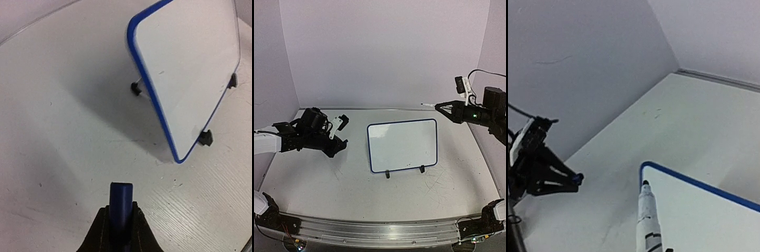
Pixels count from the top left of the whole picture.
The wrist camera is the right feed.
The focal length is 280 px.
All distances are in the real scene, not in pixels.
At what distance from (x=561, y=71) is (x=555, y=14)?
17.2 cm

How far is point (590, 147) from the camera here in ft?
2.799

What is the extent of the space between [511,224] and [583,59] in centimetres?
53.4

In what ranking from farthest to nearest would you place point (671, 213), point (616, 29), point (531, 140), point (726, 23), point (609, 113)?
point (609, 113), point (616, 29), point (726, 23), point (531, 140), point (671, 213)

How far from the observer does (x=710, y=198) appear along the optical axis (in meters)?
0.280

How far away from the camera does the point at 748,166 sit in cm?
51.4

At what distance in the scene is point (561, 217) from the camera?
2.204 feet

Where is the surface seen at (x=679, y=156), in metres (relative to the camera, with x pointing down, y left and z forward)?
(0.071, -0.104, 0.635)

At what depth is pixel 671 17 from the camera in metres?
0.833

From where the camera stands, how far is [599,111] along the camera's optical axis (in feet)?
2.971

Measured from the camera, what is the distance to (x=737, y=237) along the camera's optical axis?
258mm

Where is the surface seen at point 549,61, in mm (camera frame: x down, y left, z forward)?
(-188, 247, 776)

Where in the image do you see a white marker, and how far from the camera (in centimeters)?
(648, 227), 10.3 centimeters

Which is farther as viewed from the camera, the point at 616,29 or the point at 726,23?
the point at 616,29

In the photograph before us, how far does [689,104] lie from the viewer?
30.51 inches

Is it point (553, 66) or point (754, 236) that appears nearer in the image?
point (754, 236)

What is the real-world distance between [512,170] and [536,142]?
6.9 cm

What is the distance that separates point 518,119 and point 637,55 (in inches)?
17.05
